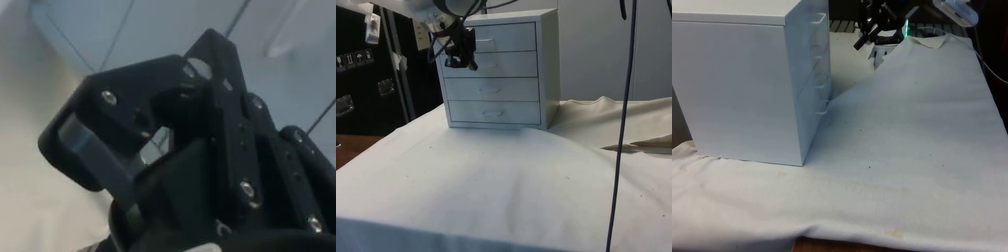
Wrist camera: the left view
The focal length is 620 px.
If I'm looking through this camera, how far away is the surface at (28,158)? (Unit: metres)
0.685 m
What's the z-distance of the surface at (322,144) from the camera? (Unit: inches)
13.6 in
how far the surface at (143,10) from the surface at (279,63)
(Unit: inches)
4.4 in
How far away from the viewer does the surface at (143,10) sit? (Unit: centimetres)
42.1 cm
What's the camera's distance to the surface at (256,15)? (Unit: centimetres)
35.8 cm
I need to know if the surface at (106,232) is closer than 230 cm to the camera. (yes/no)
yes
